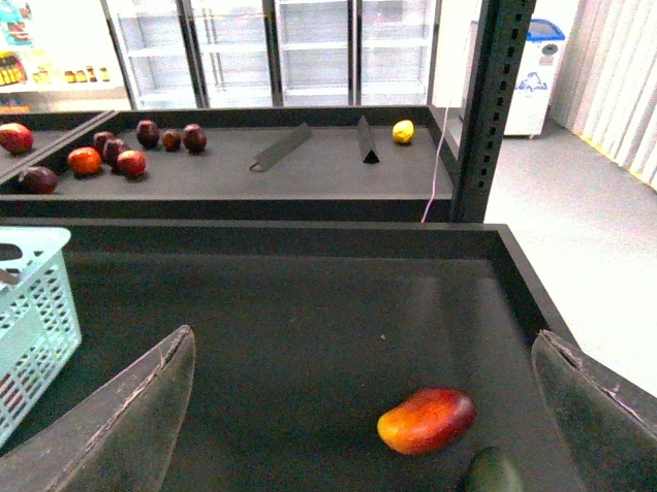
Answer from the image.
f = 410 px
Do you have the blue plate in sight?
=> no
please estimate depth for the basket
A rough figure will do. Don't use digits. If something is missing from the image, reply "N/A".
=> twenty-one inches
